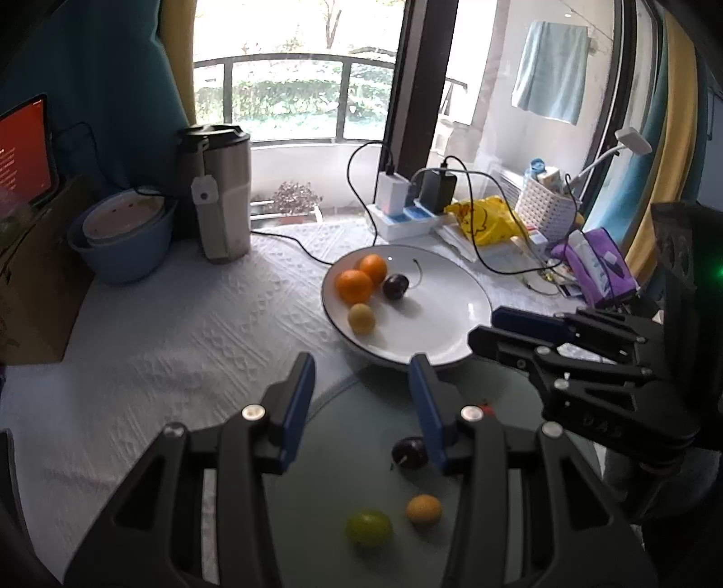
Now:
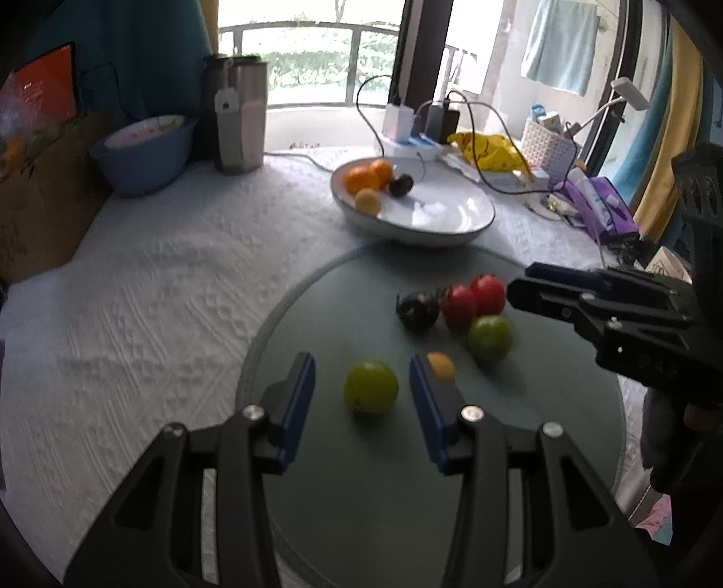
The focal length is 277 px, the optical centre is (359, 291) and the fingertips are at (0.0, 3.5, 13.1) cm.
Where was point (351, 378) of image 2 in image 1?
[352, 525]
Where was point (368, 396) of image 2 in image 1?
[367, 539]
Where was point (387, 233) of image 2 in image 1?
[382, 365]
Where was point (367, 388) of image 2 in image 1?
[366, 534]
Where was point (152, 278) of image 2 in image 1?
[151, 402]
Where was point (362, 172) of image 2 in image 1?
[354, 276]
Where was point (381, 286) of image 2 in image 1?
[377, 423]
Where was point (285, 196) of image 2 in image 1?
[275, 300]
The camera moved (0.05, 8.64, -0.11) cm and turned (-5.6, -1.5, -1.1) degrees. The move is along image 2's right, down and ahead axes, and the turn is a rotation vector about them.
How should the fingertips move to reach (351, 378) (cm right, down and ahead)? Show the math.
Same point in image 1: (352, 525)
Lens distortion: too large to triangulate
Depth by eye ≈ 13.8 cm
Right of the camera ≈ -0.4 cm
Down from the camera ≈ 4.5 cm
Offset = (right, down, depth) - fingertips = (-0.4, 4.5, 13.8) - (0.0, 3.5, 13.1) = (-0.4, 1.0, 0.7) cm
Is that point where the fingertips would close? maybe
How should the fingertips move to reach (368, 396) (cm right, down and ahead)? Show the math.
Same point in image 1: (367, 539)
Lens distortion: too large to triangulate
Depth by eye ≈ 13.3 cm
Right of the camera ≈ 0.4 cm
Down from the camera ≈ 5.3 cm
Offset = (right, down, depth) - fingertips = (0.4, 5.3, 13.3) - (0.0, 3.5, 13.1) = (0.4, 1.8, 0.2) cm
Is that point where the fingertips would close? maybe
